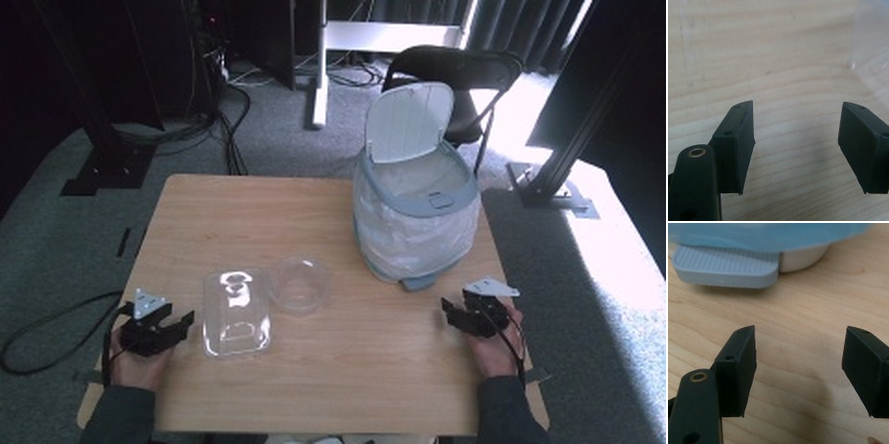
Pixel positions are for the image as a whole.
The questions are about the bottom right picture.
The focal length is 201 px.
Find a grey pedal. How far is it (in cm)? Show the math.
Location: (725, 266)
Edges: (673, 263), (778, 271)
Size in the image = √((778 - 673)² + (271 - 263)²) = 105 px
Actual size ≈ 6.3 cm
Depth = focal length × actual size / size in the image = 201 × 6.3 / 105 = 12.1 cm
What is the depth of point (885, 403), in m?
0.072
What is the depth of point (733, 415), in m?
0.075
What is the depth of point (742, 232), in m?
0.114
